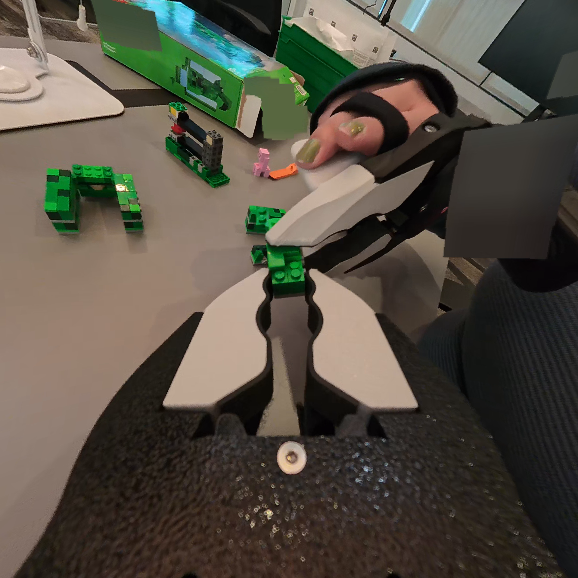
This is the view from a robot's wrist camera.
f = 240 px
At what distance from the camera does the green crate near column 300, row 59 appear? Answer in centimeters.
Somewhere near 58.6cm.

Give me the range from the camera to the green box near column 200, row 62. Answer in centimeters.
About 39.2cm.

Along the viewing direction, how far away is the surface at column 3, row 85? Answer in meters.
About 0.288m.

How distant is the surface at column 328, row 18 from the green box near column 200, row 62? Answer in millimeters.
About 387mm, straight-line.

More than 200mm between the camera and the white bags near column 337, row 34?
Yep.

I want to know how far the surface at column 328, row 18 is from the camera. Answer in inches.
About 22.0in from the camera.

